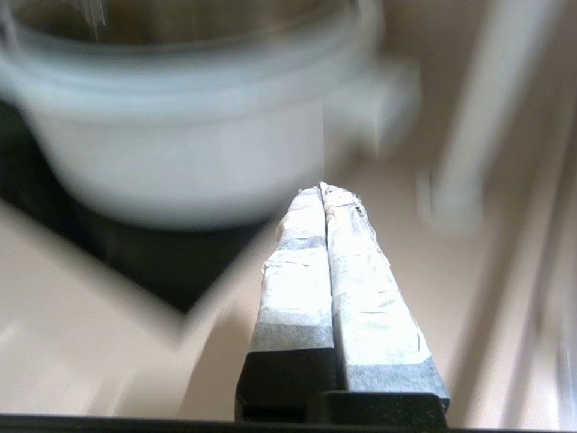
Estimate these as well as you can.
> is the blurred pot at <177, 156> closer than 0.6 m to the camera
Yes.
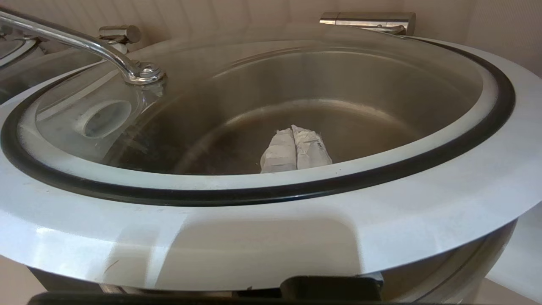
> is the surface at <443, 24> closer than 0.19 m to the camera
No.
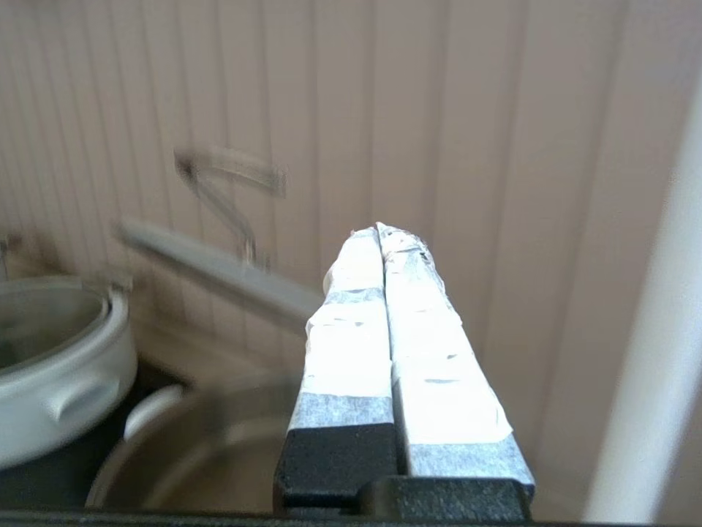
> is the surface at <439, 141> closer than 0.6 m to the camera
Yes.
